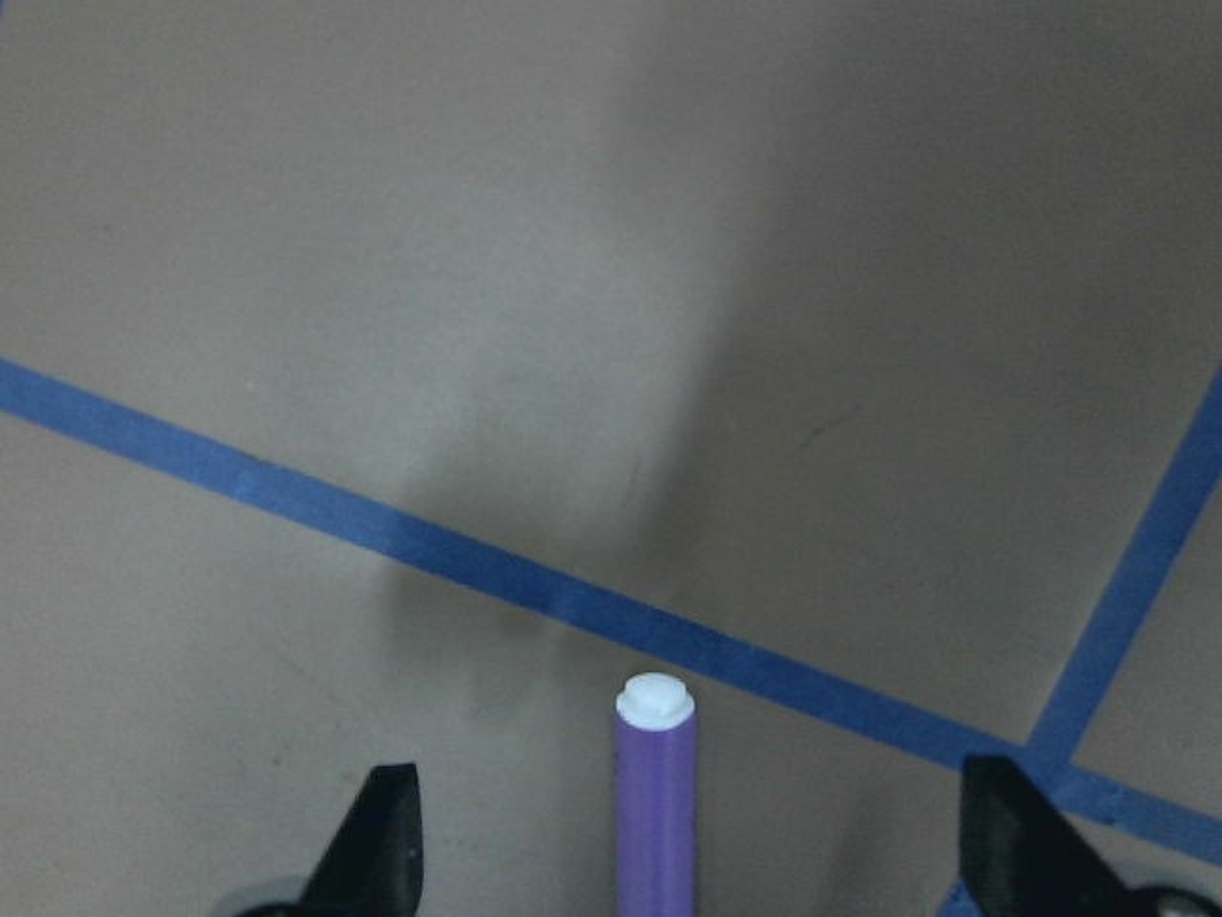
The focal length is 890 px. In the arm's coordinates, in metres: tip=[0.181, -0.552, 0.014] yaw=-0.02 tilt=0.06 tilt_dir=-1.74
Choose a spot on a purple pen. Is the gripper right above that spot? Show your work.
Purple pen: at (655, 707)
Going straight down, the gripper lands at: (681, 747)
Offset right in the picture ≈ -0.004 m
Offset up in the picture ≈ 0.008 m
Picture right, in the arm's axes = (cos(yaw), sin(yaw)) = (cos(-0.02), sin(-0.02)) = (1.000, -0.020)
Picture up, in the arm's axes = (-sin(yaw), cos(yaw)) = (0.020, 1.000)
Move = offset right × picture right + offset up × picture up = -0.004 × (1.000, -0.020) + 0.008 × (0.020, 1.000) = (-0.004, 0.008) m
New position = tip + move = (0.181, -0.552) + (-0.004, 0.008) = (0.177, -0.544) m
Distance to move = √((-0.004)² + 0.008²) = 0.009 m
Lined up (within 0.02 m)? 0.009 < 0.02, so yes
